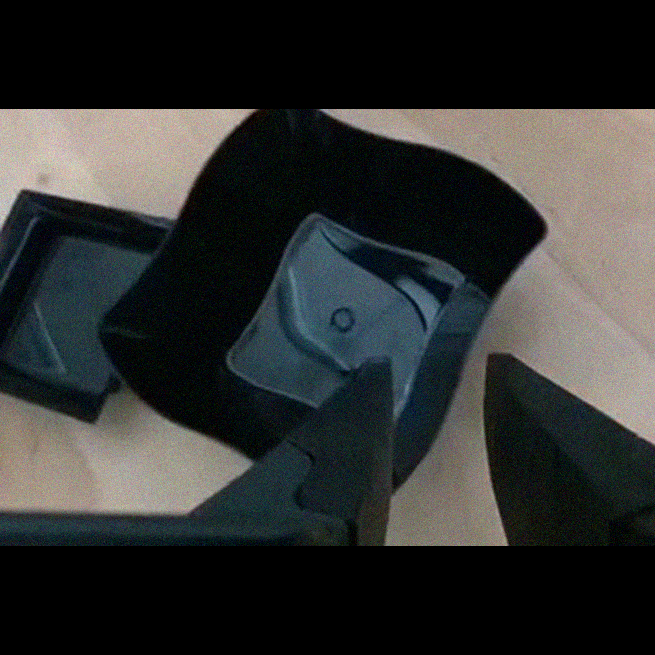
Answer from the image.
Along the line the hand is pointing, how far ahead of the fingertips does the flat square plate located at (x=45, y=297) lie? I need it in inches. Approx. 3.9 inches.
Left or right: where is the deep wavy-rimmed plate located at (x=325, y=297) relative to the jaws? Left, as far as I can tell.
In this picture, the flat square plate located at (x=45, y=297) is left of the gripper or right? Should be left.
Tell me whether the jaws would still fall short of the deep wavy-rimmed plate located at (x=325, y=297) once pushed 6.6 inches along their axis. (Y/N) N
